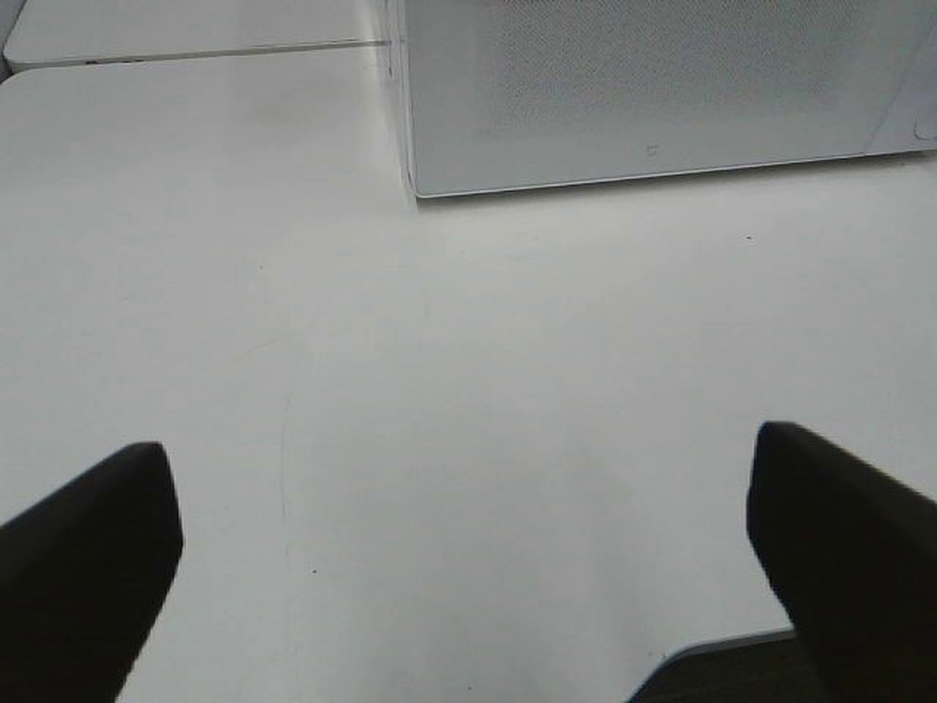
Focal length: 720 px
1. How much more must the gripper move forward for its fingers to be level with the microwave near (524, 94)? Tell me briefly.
39.1 cm or so.
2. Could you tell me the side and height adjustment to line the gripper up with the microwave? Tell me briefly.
Just 4.4 cm right and 4.2 cm up.
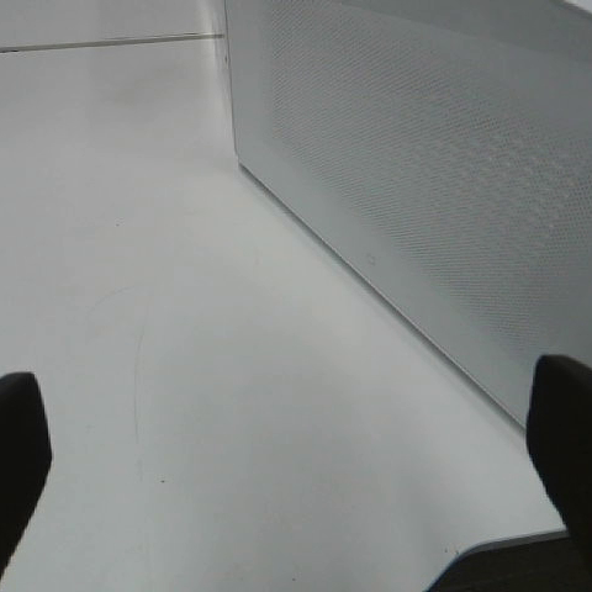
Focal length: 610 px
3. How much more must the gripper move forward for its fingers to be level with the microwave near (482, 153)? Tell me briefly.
19.7 cm or so.
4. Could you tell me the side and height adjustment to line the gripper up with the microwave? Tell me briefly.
Just 9.7 cm right and 1.9 cm up.
